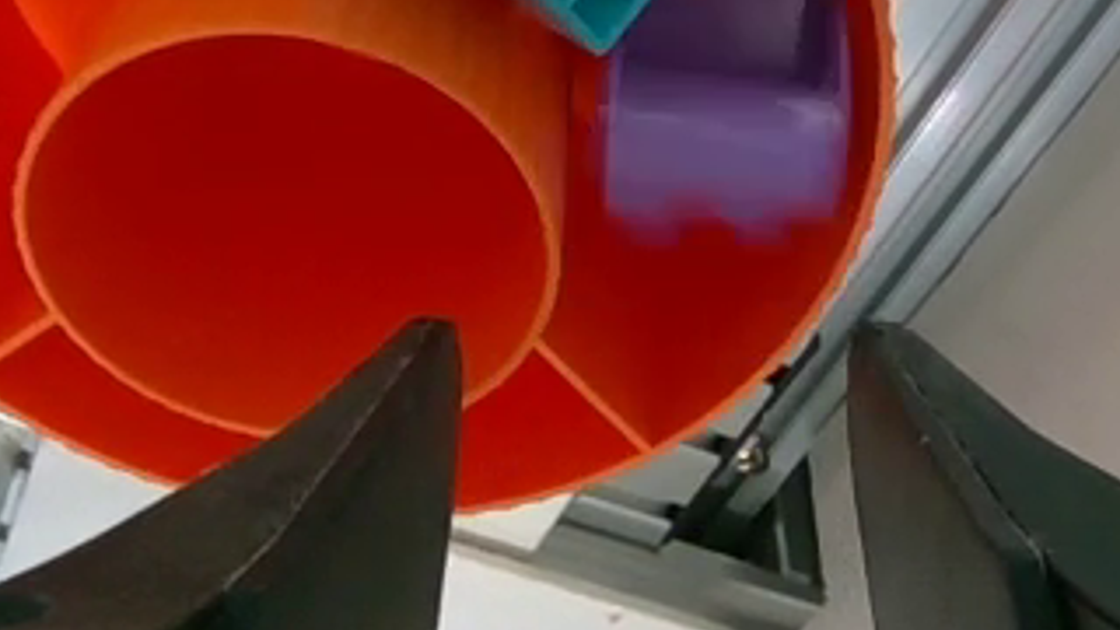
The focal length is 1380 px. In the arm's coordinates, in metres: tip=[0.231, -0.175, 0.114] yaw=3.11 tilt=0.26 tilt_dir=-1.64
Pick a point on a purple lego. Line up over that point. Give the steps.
Purple lego: at (726, 89)
Spot straight below the gripper: (649, 141)
Error right in the picture ≈ 0.010 m
Error up in the picture ≈ 0.005 m
Picture right, in the arm's axes = (cos(yaw), sin(yaw)) = (cos(3.11), sin(3.11)) = (-1.000, 0.032)
Picture up, in the arm's axes = (-sin(yaw), cos(yaw)) = (-0.032, -1.000)
Move = error right × picture right + error up × picture up = 0.010 × (-1.000, 0.032) + 0.005 × (-0.032, -1.000) = (-0.010, -0.005) m
Goal = tip + move = (0.231, -0.175) + (-0.010, -0.005) = (0.221, -0.180) m
Distance to move = √((-0.010)² + (-0.005)²) = 0.011 m
Already lined up (within 0.02 m)? 0.011 < 0.02, so yes
